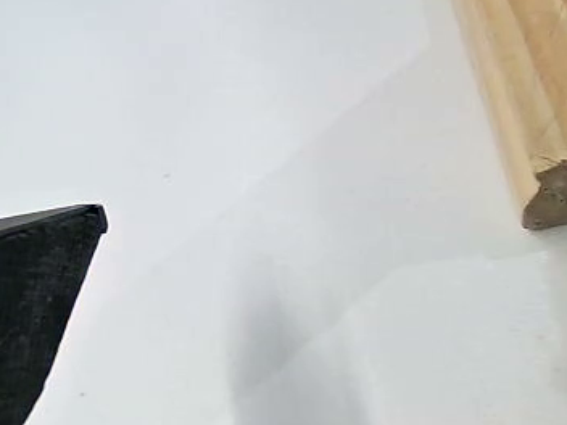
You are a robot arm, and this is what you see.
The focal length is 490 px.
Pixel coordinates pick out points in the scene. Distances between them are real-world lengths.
The distance separating the spot at pixel (550,371) and the spot at pixel (197,393) is roughly 7.5 cm.
Measured from the camera, the spot at pixel (421,256) is 10.4 cm away.
The estimated depth of the spot at pixel (550,371) from the camera is 8.5 cm.
The distance between the lens and the spot at pixel (194,395) is 11.6 cm.
The spot at pixel (240,82) has a depth from the camera of 15.0 cm.
